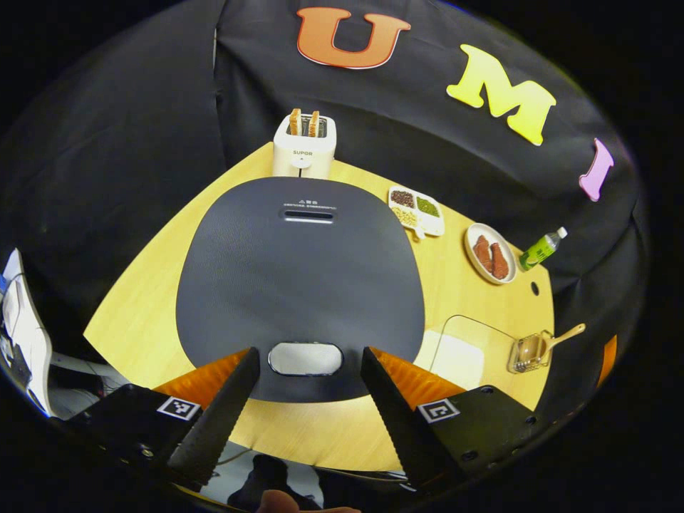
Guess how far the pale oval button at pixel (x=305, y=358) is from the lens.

13 centimetres from the camera.

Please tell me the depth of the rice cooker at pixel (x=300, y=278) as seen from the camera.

That's 16 centimetres.

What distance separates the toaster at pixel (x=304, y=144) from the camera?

33 centimetres from the camera.

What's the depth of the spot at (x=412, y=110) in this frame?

Somewhere near 49 centimetres.

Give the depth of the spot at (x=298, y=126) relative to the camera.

The depth is 38 centimetres.

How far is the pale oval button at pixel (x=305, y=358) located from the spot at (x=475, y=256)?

That's roughly 46 centimetres.

